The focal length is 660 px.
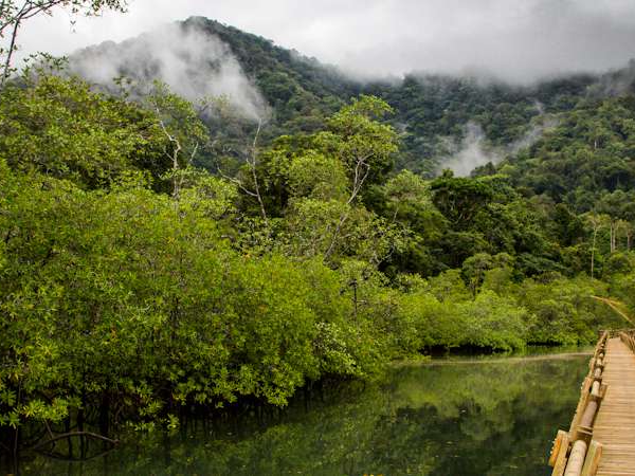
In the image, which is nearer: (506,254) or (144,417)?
(144,417)

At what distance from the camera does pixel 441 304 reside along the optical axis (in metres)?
40.2

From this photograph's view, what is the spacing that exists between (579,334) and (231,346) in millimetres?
42015

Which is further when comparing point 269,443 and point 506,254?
point 506,254

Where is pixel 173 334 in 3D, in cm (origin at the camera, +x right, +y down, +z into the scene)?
(-310, 208, 1396)

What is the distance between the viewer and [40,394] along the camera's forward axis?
445 inches

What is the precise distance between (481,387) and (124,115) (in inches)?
791

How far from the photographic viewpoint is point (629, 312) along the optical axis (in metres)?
42.7

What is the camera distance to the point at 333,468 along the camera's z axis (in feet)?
39.9

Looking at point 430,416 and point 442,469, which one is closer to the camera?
point 442,469

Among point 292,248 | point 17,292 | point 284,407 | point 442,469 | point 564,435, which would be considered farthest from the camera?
point 292,248

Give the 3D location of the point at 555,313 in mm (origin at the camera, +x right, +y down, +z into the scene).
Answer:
(17745, 5660, 49918)

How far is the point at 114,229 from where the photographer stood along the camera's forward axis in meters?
12.3

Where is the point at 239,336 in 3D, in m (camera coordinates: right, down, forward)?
(-1.80, 2.28, 15.08)

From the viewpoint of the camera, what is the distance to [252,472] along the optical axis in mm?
11796

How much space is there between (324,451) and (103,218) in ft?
21.2

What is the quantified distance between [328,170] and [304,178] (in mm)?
1106

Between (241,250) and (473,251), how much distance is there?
137 feet

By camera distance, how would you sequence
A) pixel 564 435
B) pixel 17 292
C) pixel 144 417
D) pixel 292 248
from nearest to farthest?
pixel 564 435 < pixel 17 292 < pixel 144 417 < pixel 292 248

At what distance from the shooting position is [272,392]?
15585 millimetres

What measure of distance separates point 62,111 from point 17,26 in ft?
6.73

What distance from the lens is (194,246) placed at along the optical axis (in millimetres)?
14519

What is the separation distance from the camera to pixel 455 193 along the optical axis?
66.2 m
